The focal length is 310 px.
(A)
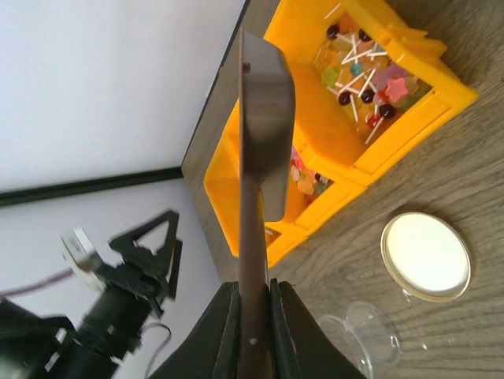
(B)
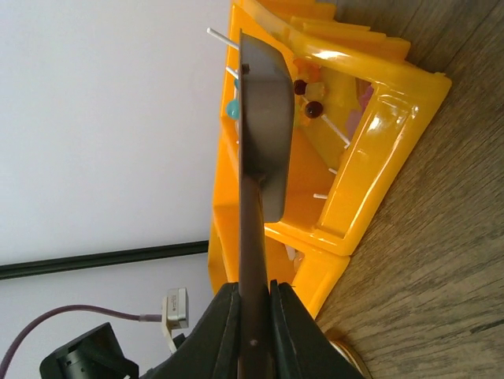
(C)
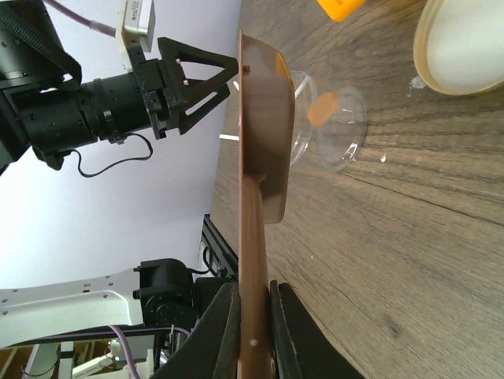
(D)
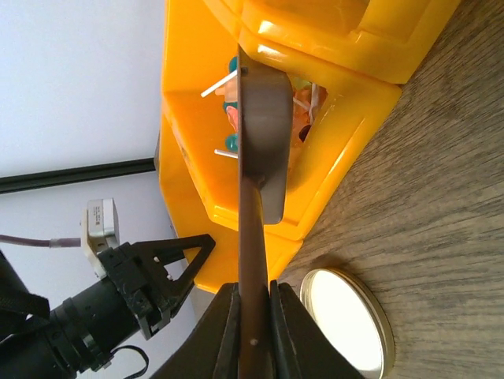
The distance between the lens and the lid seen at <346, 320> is 22.8 centimetres.
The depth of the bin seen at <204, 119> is 26.5 centimetres.
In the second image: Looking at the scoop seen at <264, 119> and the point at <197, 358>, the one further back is the scoop seen at <264, 119>.
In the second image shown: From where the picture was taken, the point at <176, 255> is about 91.8 centimetres away.
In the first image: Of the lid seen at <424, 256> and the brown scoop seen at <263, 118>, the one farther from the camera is the lid.
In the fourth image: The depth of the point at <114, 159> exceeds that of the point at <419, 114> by 63.5 centimetres.
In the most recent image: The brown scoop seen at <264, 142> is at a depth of 13.0 centimetres.
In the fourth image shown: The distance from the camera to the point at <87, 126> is 63.3 centimetres.
